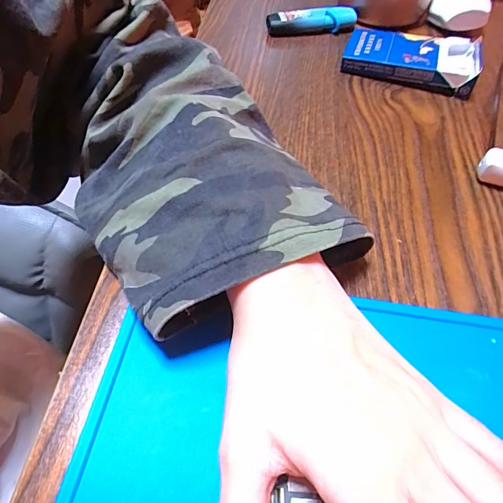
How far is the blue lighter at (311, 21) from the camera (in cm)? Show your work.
Endpoints: (266, 25), (357, 18)
Real size ≈ 8.5 cm
Apparent size = √((357 - 266)² + (25 - 18)²) = 91 px
Focal length ≈ 390 px
Distance = focal length · real size / apparent size = 390 · 8.5 / 91 = 36.4 cm
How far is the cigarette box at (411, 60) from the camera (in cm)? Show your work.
Endpoints: (343, 53), (482, 70)
Real size ≈ 11.7 cm
Apparent size = √((482 - 343)² + (70 - 53)²) = 140 px
Distance = focal length · real size / apparent size = 390 · 11.7 / 140 = 32.6 cm
